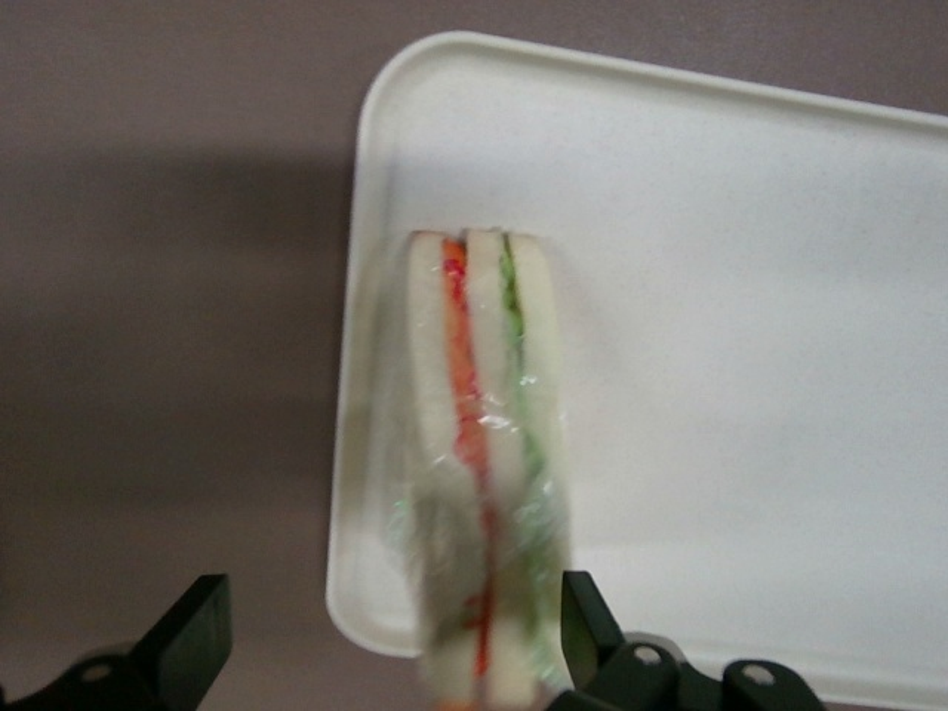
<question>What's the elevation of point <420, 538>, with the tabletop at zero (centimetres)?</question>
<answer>Its height is 8.6 centimeters.</answer>
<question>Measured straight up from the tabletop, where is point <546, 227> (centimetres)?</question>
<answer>It's 0.0 centimeters up.</answer>
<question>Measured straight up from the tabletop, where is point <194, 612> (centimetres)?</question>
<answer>Its height is 12.4 centimeters.</answer>
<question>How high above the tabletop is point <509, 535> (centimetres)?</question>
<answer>Its height is 8.8 centimeters.</answer>
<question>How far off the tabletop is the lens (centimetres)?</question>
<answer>The camera is at 22.1 centimeters.</answer>
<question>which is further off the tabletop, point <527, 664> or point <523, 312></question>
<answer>It's point <527, 664>.</answer>
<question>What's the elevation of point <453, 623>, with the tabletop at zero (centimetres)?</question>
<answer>Its height is 10.1 centimeters.</answer>
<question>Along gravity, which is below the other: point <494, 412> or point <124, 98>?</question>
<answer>Point <124, 98> is lower.</answer>
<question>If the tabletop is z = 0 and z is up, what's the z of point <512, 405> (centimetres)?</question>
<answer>It's 5.9 centimeters up.</answer>
